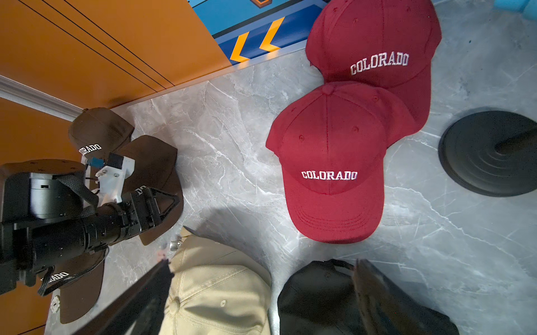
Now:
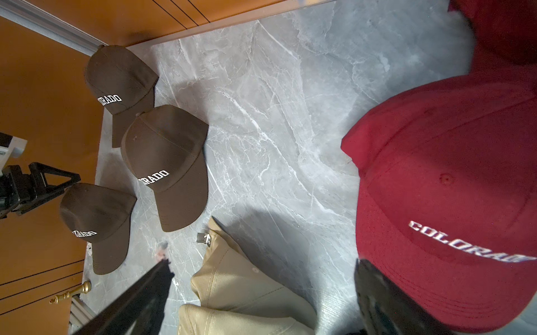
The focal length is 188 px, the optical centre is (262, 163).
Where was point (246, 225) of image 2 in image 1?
[211, 224]
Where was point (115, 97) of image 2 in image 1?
[95, 146]
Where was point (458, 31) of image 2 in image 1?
[317, 74]
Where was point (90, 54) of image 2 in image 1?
[71, 119]
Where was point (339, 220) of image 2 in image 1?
[275, 198]
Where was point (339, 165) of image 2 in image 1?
[270, 161]
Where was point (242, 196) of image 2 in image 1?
[207, 201]
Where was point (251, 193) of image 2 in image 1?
[213, 197]
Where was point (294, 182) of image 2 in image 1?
[242, 180]
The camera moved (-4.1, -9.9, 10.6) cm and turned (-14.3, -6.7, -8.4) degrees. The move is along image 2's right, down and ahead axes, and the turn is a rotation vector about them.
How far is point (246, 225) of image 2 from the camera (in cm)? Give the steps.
Same point in image 1: (211, 224)
Lens distortion: small
With the camera's turn undone = (211, 224) rotated by (14.3, 6.7, 8.4) degrees = (231, 168)
Shift in y = 168 - 225 = -57 px
Pixels from centre = 168 - 163 = 5 px
Depth = (focal length · move down - pixels from centre · move ahead) / shift = (188 · (-9.9) - 5 · 10.6) / (-57) = (-1861.2 - 53) / (-57) = -1914.2 / (-57) = 33.6 cm
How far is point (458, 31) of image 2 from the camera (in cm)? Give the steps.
Same point in image 1: (317, 74)
Lens distortion: small, but non-square pixels can throw off triangulation
Estimated depth ≈ 22.1 cm
